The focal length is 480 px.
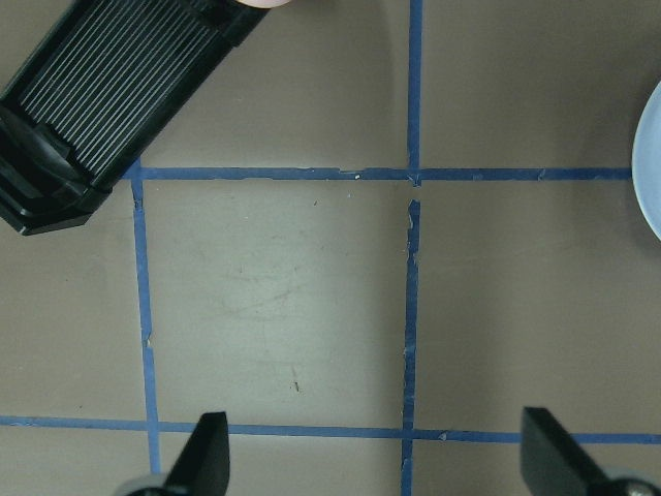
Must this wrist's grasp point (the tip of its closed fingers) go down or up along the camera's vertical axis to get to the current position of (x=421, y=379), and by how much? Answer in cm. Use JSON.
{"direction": "down", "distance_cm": 6.0}

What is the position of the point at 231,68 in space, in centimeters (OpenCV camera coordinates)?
(-8.4, -15.0, 39.7)

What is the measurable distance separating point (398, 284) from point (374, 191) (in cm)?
8.4

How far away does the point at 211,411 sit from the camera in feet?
1.480

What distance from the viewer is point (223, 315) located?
0.435 meters

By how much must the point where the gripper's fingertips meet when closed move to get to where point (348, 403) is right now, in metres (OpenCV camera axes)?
(0.002, 0.084, 0.282)

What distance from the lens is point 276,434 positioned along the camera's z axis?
45.1 centimetres

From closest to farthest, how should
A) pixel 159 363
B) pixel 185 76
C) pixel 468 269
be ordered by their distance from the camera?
pixel 185 76
pixel 468 269
pixel 159 363

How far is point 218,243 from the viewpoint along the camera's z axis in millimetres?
424

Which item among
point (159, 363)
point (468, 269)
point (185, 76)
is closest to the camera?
point (185, 76)

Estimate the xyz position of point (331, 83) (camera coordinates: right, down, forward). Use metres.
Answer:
(-0.002, -0.138, 0.396)

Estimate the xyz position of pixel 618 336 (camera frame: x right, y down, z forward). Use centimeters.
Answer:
(24.9, 7.6, 41.8)

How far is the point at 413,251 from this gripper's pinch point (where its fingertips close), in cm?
26.8

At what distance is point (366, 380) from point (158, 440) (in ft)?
0.684

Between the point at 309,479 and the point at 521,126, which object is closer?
the point at 521,126

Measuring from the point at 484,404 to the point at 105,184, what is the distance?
386mm

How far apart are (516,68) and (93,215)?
0.380 meters

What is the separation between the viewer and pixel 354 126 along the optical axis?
1.315 ft

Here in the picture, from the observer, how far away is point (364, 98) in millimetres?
397

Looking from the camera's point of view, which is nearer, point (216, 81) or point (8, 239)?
point (216, 81)

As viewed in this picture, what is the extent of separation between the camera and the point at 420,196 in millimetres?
407

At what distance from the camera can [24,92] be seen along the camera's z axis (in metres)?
0.396

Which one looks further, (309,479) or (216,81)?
(309,479)

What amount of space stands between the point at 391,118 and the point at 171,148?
0.619 feet

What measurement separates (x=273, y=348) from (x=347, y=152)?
0.188 m

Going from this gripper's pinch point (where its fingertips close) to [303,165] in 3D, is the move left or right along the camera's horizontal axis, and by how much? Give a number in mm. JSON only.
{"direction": "left", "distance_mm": 38}

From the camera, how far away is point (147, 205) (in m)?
0.420
